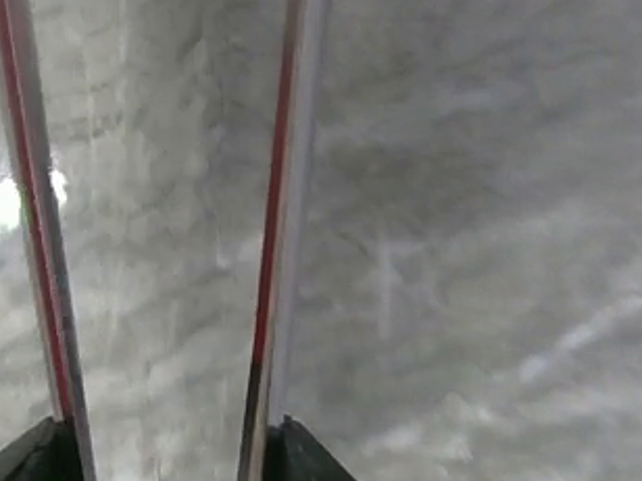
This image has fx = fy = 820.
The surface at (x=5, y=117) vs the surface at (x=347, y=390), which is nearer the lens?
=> surface at (x=5, y=117)
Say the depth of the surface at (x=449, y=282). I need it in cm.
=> 18.5
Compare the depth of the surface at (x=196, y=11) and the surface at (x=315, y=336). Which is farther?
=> surface at (x=315, y=336)
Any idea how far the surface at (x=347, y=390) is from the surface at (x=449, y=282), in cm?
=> 3.6
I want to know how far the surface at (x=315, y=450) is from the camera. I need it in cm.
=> 12.3
